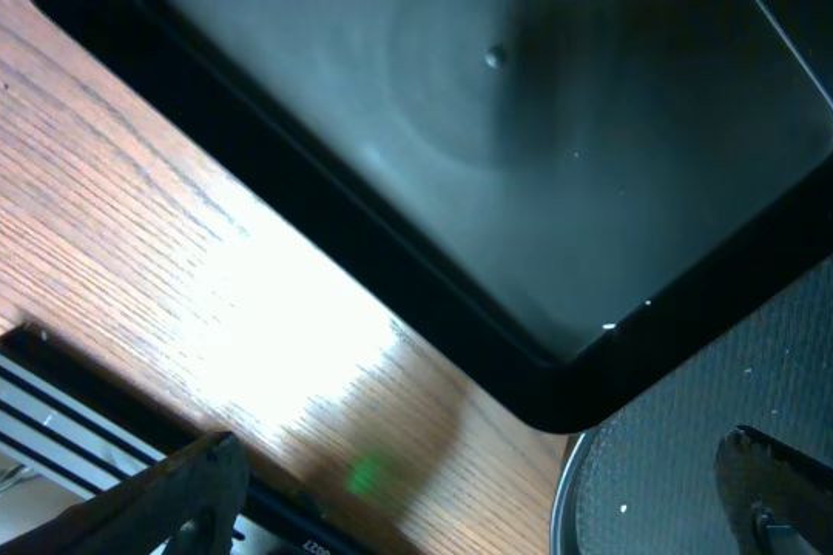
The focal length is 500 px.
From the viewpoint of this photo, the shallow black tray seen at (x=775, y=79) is twenty centimetres away.
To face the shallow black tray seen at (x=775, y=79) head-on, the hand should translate twelve centimetres to the right and six centimetres up.
